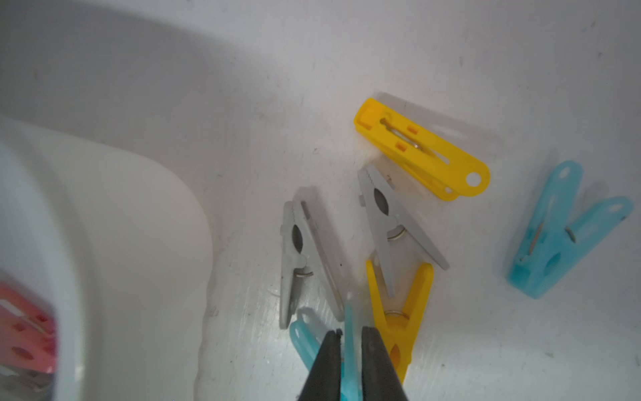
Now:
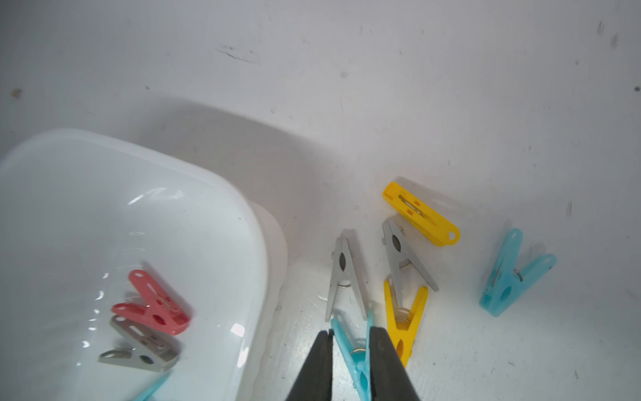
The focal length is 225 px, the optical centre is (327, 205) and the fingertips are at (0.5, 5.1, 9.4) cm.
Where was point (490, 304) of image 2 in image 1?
[527, 281]
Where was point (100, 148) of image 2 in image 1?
out of view
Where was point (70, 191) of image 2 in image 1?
out of view
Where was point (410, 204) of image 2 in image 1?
[401, 132]
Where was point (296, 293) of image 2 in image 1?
[237, 290]
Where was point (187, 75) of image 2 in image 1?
out of view
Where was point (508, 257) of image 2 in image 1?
[555, 208]
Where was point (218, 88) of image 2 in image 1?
out of view
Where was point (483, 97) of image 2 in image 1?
out of view
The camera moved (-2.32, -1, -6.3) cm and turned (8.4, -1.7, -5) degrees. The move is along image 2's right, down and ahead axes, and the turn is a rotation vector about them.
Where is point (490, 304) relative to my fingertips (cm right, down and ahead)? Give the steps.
Match in image 1: (527, 281)
Lens distortion: small
Corrected for the turn = (527, 281) rotated by (-8.4, 1.7, 5) degrees = (545, 343)
Parallax in x = 545 − 490 = 55 px
Pixels from centre = 545 − 327 = 218 px
Depth = (focal length × move right − pixels from centre × move ahead) / parallax = (225 × (-2.32) − 218 × (-6.3)) / 55 = (-522 − (-1373.4)) / 55 = 851.4 / 55 = 15.5 cm
Right of the camera ≈ 11.2 cm
Down from the camera ≈ 6.3 cm
Offset = (right, down, depth) − fingertips = (11.2, 6.3, 15.5) − (0.5, 5.1, 9.4) = (10.7, 1.2, 6.1) cm
If I closed now, would that point be between the fingertips? no
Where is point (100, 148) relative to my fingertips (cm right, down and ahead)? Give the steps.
Match in image 1: out of view, so can't triangulate
Depth ≈ 13.8 cm
Right of the camera ≈ -14.1 cm
Down from the camera ≈ -3.3 cm
Offset = (right, down, depth) − fingertips = (-14.1, -3.3, 13.8) − (0.5, 5.1, 9.4) = (-14.6, -8.4, 4.4) cm
If I closed now, would that point be between the fingertips? no
